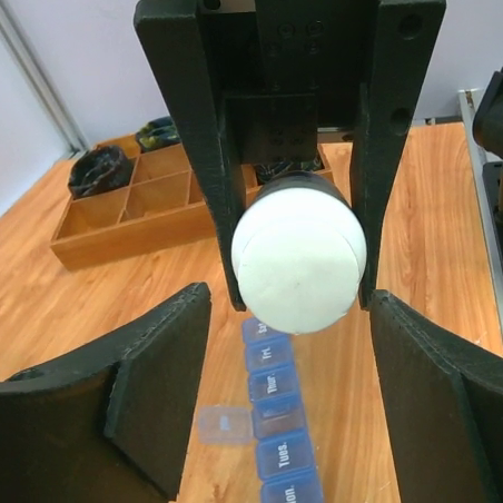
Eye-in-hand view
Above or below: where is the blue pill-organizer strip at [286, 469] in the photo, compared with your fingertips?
Below
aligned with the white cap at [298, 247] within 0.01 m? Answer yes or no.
No
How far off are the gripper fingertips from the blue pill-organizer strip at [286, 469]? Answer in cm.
19.5
